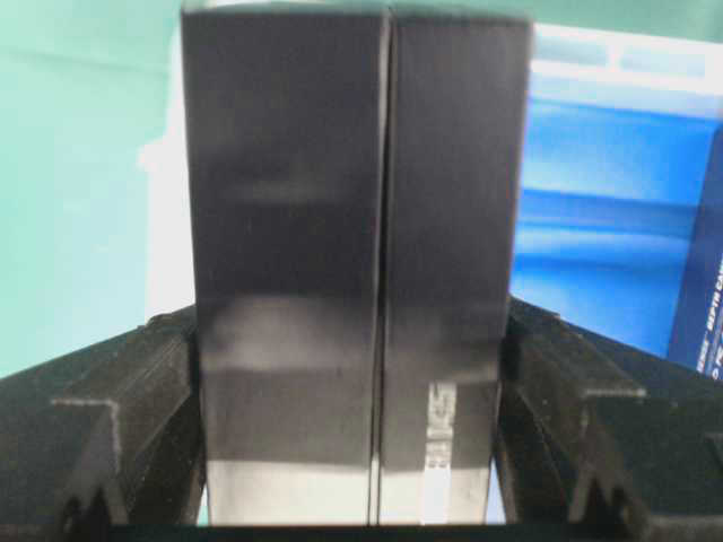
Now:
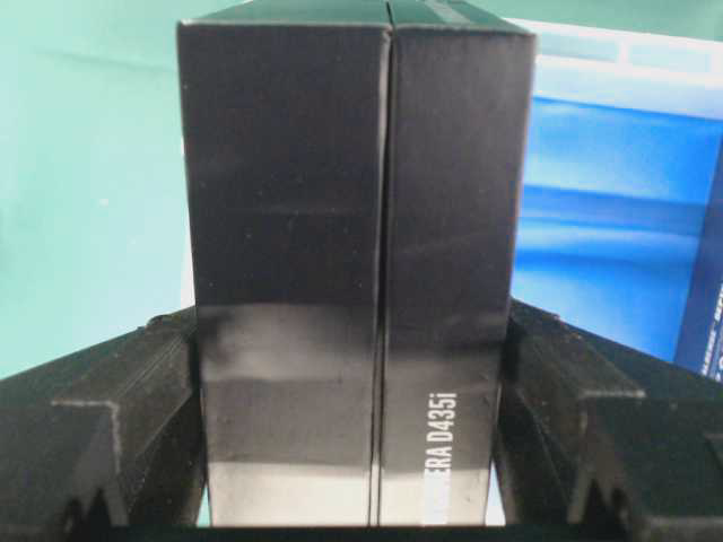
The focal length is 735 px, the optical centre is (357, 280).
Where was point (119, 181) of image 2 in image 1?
[93, 185]
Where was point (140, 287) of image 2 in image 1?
[117, 294]
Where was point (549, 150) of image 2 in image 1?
[538, 153]
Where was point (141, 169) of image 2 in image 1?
[116, 173]
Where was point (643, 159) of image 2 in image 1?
[634, 161]
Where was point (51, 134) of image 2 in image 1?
[21, 137]
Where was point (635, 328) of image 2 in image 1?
[626, 332]
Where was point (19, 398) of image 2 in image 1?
on the gripper
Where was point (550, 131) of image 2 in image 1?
[539, 133]
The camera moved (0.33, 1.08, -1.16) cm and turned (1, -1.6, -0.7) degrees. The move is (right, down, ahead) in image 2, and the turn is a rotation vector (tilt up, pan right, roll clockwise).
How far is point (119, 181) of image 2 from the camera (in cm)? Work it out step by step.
Match in image 1: (93, 185)
Lens distortion: small
With the camera's turn undone = (93, 185) rotated by (-1, 1.6, 0.7) degrees = (118, 196)
Shift in y = 196 - 181 = 15 px
Pixels from centre = 196 - 280 = -84 px
Depth = (focal length × move down - pixels from centre × move ahead) / shift = (735 × 1.08 - (-84) × (-1.16)) / 15 = (793.8 - 97.44) / 15 = 696.36 / 15 = 46.4 cm
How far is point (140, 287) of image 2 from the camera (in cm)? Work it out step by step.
Match in image 1: (117, 294)
Lens distortion: small
With the camera's turn undone = (117, 294) rotated by (-1, 1.6, 0.7) degrees = (139, 304)
Shift in y = 304 - 287 = 17 px
Pixels from centre = 304 - 280 = 24 px
Depth = (focal length × move down - pixels from centre × move ahead) / shift = (735 × 1.08 - 24 × (-1.16)) / 17 = (793.8 - (-27.84)) / 17 = 821.64 / 17 = 48.3 cm
